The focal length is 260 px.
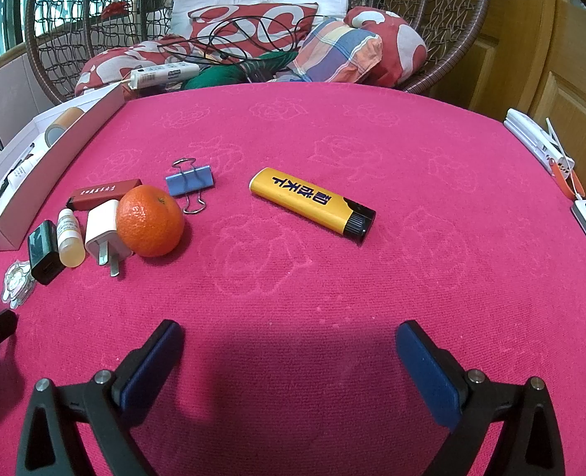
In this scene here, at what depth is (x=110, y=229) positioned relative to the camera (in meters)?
0.115

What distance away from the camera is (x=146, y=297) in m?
0.120

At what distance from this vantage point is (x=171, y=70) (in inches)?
13.44

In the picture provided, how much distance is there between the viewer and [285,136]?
0.714 feet

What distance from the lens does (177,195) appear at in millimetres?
167

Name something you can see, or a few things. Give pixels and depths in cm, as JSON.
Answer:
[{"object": "blue binder clip", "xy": [189, 181], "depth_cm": 16.2}, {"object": "orange", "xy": [150, 220], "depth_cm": 11.1}, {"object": "pink tablecloth", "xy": [333, 142], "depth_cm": 21.2}]

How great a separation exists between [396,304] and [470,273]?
0.060 m

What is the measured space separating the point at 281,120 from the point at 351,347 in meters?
0.216

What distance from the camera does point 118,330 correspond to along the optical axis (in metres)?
0.106

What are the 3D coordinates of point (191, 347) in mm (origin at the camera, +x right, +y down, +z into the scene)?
(-47, 51, 105)

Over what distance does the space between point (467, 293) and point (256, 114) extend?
25.1 cm

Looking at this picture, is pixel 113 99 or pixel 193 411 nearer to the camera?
pixel 193 411

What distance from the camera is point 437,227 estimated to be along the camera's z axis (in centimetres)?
15.3

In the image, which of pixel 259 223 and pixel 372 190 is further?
pixel 372 190

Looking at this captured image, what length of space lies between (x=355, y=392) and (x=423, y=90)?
42.4 centimetres

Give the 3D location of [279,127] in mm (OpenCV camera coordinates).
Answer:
(-13, -106, 228)

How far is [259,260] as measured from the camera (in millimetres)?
135
